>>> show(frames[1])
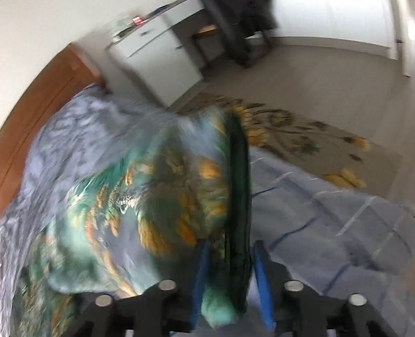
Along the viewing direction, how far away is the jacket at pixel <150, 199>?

That's 0.11 m.

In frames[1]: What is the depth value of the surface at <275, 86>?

The depth is 1.22 m.

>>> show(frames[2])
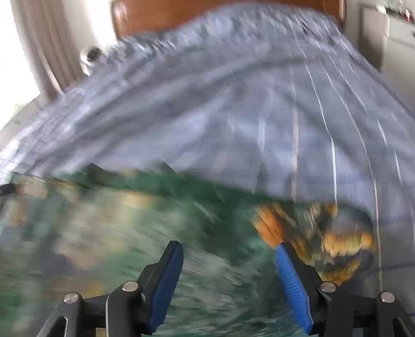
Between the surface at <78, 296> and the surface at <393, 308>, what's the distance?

Roughly 0.13 m in a straight line.

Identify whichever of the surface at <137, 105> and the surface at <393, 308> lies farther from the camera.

The farther one is the surface at <137, 105>.

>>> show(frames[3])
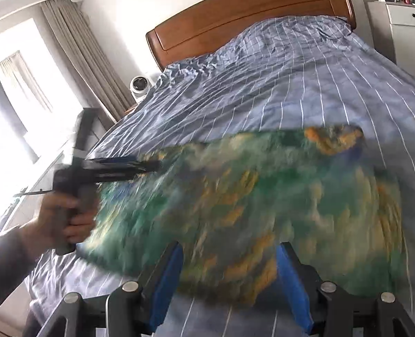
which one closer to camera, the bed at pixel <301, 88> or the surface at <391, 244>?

The surface at <391, 244> sits closer.

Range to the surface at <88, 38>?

1.93 m.

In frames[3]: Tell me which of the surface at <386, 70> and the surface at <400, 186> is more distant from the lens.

The surface at <386, 70>, I'd say.

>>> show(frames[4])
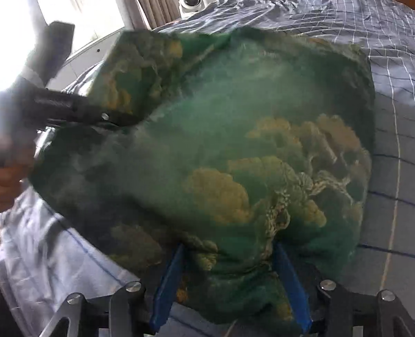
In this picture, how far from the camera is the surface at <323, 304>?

It's 0.06 m away.

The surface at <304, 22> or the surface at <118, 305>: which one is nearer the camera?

Looks like the surface at <118, 305>.

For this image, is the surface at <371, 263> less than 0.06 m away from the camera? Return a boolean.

False

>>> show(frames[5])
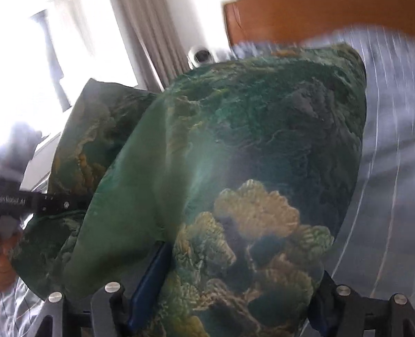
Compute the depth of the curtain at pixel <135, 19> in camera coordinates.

I'd estimate 1.65 m.

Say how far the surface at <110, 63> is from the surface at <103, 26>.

roughly 0.46 m

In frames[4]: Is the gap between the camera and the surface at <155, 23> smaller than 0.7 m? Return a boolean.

False

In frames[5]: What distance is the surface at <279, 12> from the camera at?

It's roughly 1.17 m from the lens.

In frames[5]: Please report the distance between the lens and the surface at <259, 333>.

I'd say 0.06 m.

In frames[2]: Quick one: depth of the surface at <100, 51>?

It's about 1.73 m away.

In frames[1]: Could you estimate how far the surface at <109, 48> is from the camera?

Looks like 1.49 m.

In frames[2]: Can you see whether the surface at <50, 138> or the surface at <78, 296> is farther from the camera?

The surface at <50, 138>, by depth.

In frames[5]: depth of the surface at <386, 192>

0.21 m or so.

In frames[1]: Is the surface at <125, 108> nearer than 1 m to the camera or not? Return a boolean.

True

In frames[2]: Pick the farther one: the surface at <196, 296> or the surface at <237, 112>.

Farther: the surface at <237, 112>

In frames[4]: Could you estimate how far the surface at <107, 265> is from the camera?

Looks like 0.17 m.

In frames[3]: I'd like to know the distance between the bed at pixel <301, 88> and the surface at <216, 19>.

Around 1.42 m, point to point.

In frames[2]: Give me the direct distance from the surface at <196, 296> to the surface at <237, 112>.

I'd say 0.31 m.

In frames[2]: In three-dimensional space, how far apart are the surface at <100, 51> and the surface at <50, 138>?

The distance is about 1.73 m.

